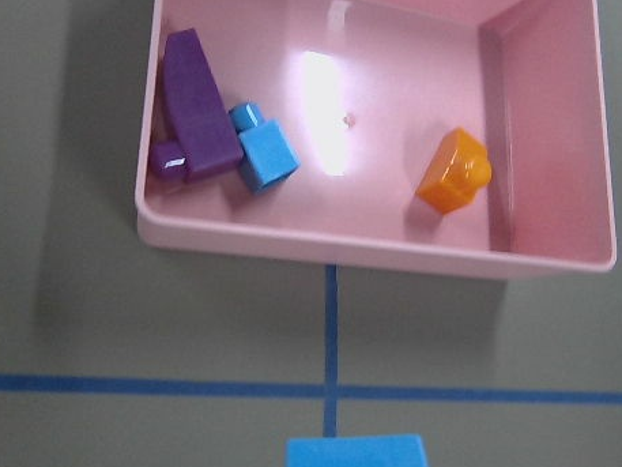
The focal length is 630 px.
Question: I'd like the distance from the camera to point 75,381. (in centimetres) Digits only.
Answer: 39.7

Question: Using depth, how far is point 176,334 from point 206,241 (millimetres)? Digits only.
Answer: 72

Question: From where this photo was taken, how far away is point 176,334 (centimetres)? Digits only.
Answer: 42.4

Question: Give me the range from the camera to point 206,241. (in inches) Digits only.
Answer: 15.7

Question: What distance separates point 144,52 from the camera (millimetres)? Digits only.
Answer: 460

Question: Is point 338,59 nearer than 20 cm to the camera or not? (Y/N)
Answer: N

